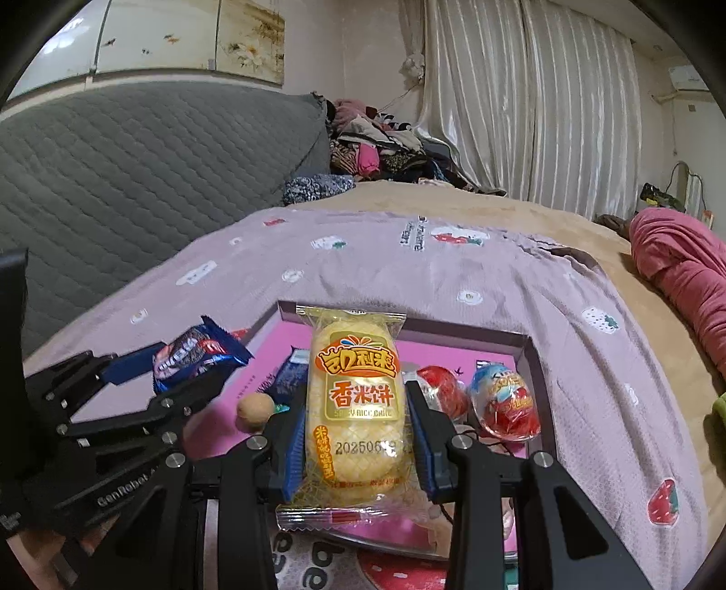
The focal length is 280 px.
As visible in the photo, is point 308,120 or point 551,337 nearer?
point 551,337

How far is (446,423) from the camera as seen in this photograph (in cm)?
8.7

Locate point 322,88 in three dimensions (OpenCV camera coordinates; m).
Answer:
(-0.295, -1.770, 1.605)

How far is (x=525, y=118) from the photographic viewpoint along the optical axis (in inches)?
61.84

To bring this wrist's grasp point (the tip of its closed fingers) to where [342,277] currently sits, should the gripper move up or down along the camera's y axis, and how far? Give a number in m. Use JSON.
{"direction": "up", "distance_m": 0.097}

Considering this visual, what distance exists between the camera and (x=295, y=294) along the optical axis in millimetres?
393

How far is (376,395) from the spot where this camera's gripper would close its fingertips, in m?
0.032

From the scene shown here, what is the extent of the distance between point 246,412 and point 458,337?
228 mm

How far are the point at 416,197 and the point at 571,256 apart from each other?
0.700 metres

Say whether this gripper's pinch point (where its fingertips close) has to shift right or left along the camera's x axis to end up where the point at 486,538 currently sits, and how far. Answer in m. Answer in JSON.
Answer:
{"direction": "right", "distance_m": 0.025}

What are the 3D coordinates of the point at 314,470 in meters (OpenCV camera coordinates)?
(-0.015, 0.051, 0.082)

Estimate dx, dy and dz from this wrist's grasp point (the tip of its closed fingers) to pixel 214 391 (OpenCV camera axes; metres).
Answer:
(-0.089, 0.008, 0.018)

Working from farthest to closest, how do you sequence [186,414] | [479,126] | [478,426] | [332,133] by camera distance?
[479,126]
[332,133]
[478,426]
[186,414]

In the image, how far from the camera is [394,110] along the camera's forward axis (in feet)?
6.435

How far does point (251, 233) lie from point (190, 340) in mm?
527

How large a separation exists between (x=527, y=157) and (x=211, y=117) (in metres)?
2.324

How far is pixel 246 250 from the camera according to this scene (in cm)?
54.1

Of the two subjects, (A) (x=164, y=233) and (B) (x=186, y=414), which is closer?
(B) (x=186, y=414)

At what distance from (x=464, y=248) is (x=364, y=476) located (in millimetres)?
522

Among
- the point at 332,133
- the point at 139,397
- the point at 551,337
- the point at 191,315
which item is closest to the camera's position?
the point at 139,397

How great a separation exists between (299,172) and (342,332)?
1.278 m

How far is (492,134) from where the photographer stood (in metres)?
1.762

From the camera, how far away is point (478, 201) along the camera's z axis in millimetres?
1040

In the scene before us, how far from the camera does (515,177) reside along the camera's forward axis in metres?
1.909

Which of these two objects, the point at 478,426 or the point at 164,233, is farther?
the point at 164,233

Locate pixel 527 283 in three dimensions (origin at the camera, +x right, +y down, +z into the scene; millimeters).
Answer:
(270, -54, 389)

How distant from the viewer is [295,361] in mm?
258
